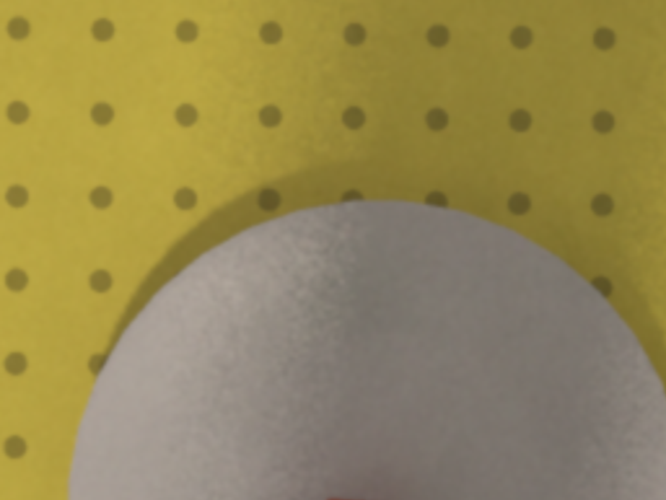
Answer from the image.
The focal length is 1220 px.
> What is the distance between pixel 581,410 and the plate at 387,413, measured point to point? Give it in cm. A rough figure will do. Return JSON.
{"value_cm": 7}
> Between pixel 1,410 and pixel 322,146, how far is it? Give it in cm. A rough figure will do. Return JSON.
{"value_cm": 15}
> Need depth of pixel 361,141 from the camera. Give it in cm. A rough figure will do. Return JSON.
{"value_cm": 45}
